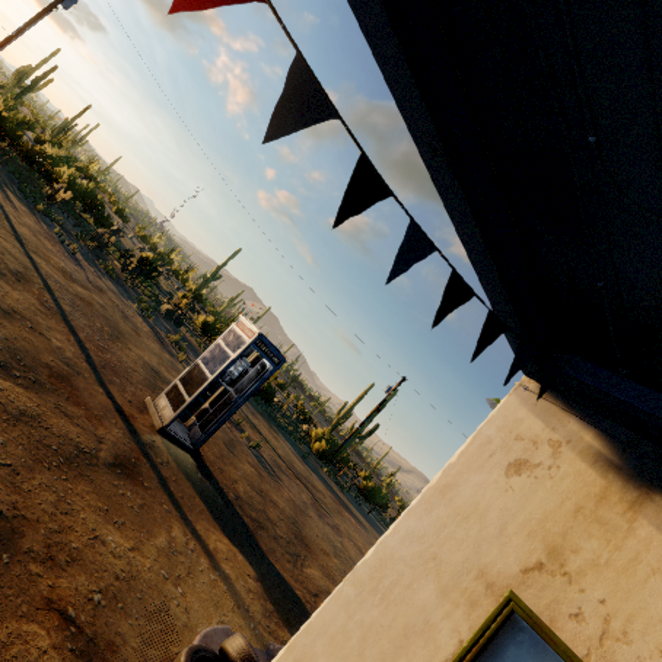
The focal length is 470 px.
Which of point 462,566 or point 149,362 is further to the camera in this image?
point 149,362

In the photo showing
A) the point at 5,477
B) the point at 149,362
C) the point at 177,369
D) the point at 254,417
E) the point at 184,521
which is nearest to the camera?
the point at 5,477

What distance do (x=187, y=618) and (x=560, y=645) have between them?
3.65 metres

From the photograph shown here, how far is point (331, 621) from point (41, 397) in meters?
4.66

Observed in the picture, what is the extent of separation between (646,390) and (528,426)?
90 cm

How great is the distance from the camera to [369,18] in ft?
7.31

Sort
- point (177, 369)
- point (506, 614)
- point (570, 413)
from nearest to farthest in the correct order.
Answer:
point (506, 614) → point (570, 413) → point (177, 369)

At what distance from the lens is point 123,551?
487cm

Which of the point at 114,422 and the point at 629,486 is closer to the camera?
the point at 629,486

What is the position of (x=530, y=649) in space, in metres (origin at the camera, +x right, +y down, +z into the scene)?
(1.28, 2.05, 3.24)

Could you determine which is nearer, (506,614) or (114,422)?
(506,614)

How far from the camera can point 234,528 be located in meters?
8.26

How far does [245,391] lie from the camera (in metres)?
9.63

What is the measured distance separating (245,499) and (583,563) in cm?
803

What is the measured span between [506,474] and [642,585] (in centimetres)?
105

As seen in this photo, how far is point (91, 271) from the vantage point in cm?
1626

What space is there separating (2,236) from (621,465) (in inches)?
475

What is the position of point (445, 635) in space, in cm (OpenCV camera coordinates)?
(79, 212, 347)

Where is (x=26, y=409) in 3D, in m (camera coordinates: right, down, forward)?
(-3.65, 0.92, 5.47)

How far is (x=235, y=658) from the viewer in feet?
14.3

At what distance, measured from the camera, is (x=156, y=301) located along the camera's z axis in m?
25.2

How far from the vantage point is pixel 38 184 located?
19.5 meters

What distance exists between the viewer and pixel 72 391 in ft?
23.2
